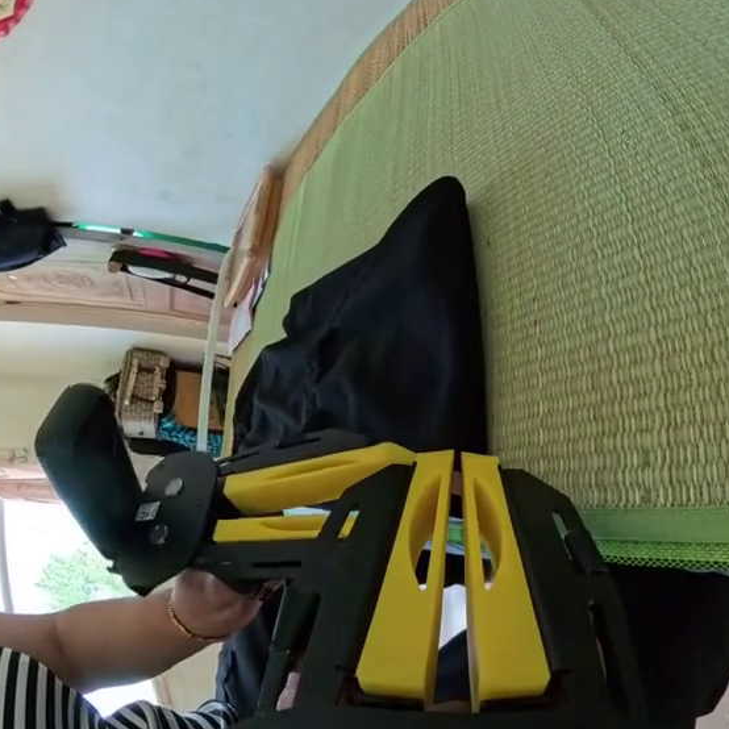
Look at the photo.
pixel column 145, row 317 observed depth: 278 centimetres.
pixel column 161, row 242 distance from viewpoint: 185 centimetres.
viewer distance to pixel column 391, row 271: 37 centimetres.
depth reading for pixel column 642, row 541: 14 centimetres.
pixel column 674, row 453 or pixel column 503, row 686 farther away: Pixel column 674, row 453.
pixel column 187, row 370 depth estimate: 343 centimetres.
